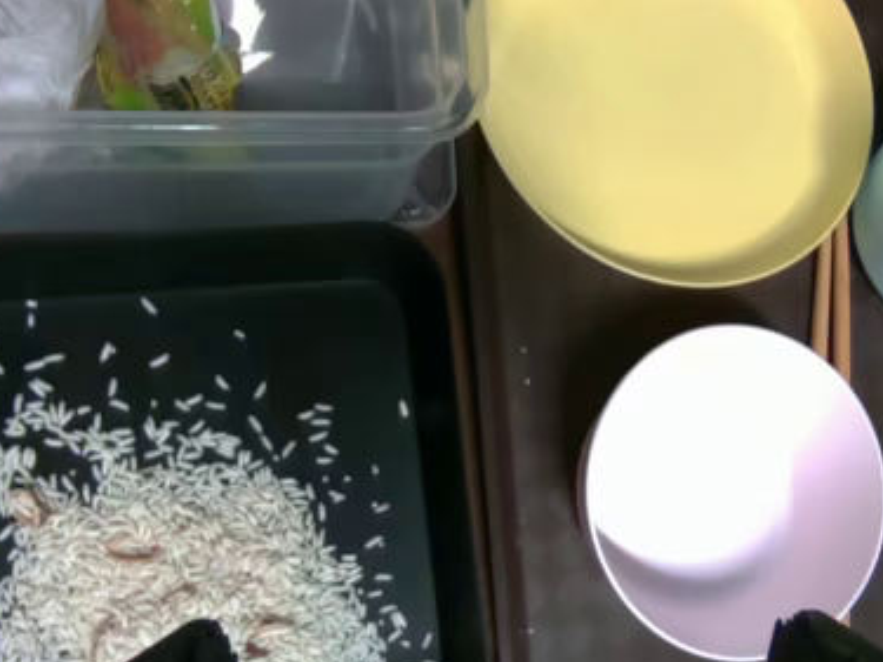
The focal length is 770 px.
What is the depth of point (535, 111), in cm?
32.2
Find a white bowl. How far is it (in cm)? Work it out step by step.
Location: (735, 491)
Edges: (602, 562), (867, 417)
Apparent size = sqrt((867 - 602)**2 + (562 - 417)**2) = 302 px
Physical size ~ 12.1 cm
Depth = focal length * physical size / apparent size = 770 * 12.1 / 302 = 30.9 cm
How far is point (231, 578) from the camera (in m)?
0.271
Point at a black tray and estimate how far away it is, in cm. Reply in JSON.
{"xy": [328, 290], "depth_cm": 29.7}
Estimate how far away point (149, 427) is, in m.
0.276
